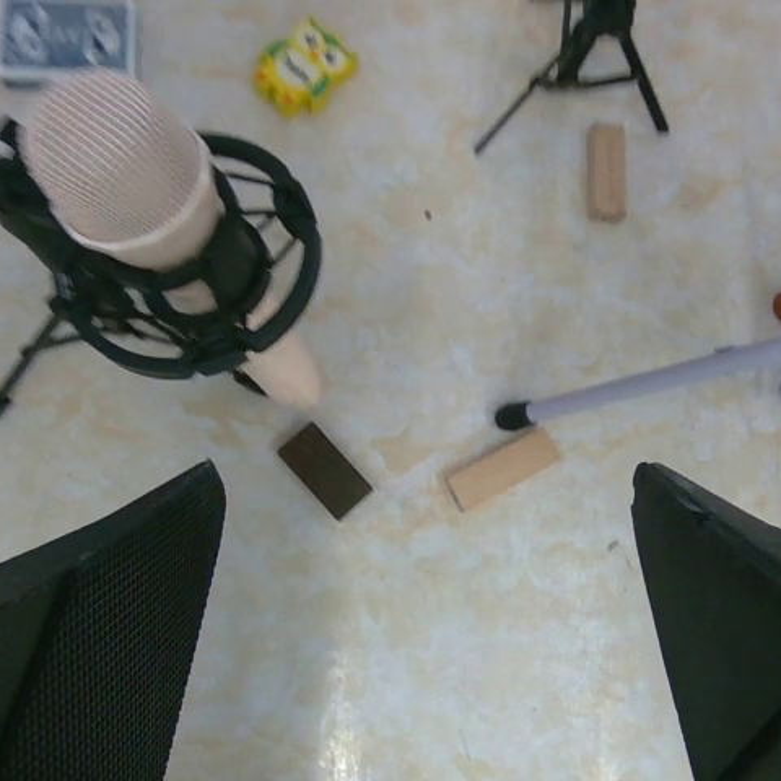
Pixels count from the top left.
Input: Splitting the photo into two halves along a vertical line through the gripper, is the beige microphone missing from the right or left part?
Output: right
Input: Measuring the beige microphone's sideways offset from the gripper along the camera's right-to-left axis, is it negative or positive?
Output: positive
